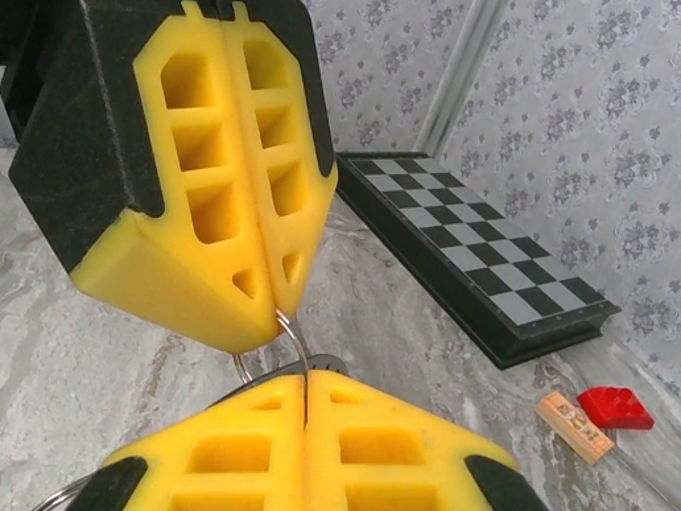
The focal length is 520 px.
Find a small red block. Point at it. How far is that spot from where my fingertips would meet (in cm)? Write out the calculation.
Where the fingertips would meet: pixel (304, 400), depth ≈ 9.3 cm
Small red block: pixel (611, 408), depth ≈ 46.6 cm
Forward = object depth − fingertip depth = 46.6 − 9.3 = 37.3 cm
Right of the fingertips ≈ 28.5 cm
Down from the fingertips ≈ 15.0 cm
Straight-line distance = √(forward² + right² + down²) = √(37.3² + 28.5² + 15.0²) = 49.3 cm
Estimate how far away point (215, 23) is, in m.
0.10
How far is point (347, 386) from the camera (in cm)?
8.4
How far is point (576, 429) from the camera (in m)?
0.44
